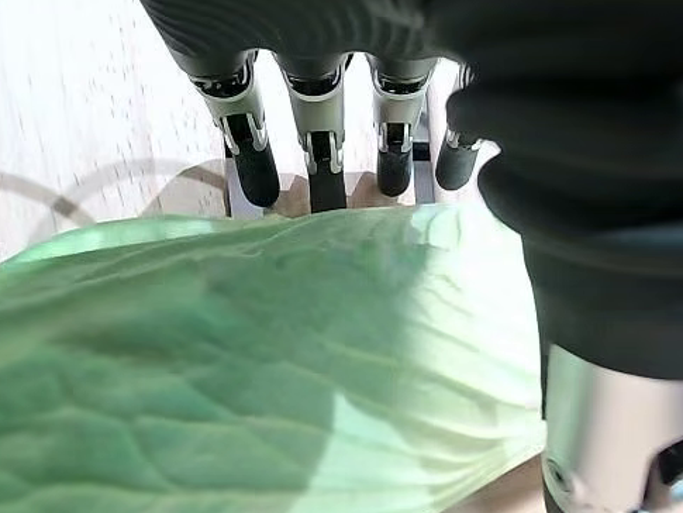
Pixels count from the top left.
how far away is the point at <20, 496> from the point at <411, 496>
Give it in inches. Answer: 3.1in.
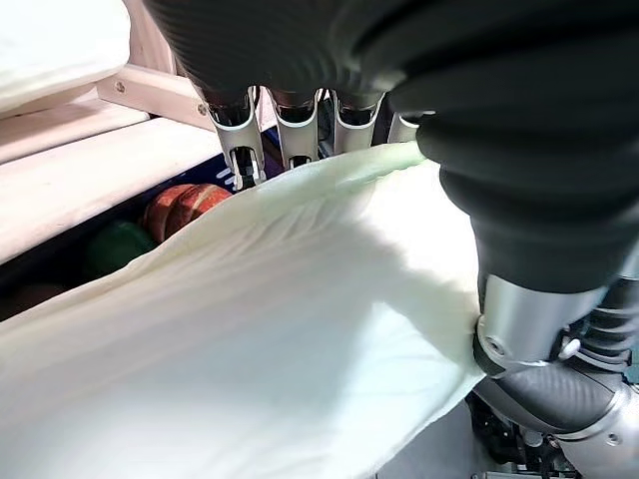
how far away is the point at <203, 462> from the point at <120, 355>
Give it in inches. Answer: 1.6in.
